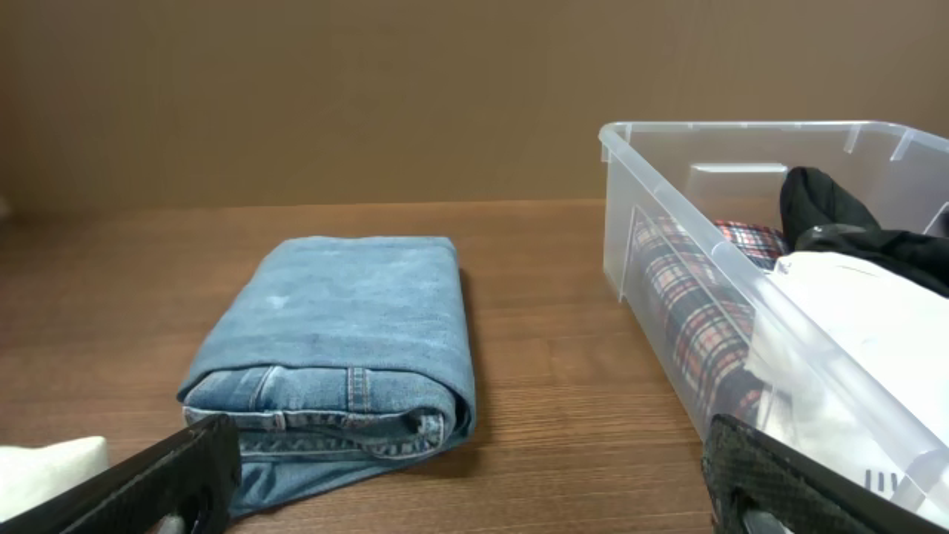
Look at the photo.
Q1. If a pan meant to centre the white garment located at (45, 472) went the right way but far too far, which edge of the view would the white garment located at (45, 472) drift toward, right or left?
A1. right

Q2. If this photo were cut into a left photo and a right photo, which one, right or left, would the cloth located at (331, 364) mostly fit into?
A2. left

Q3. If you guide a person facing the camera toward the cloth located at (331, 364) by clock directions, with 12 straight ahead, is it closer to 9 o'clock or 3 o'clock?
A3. 3 o'clock

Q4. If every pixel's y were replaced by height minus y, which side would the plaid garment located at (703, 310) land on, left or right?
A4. right

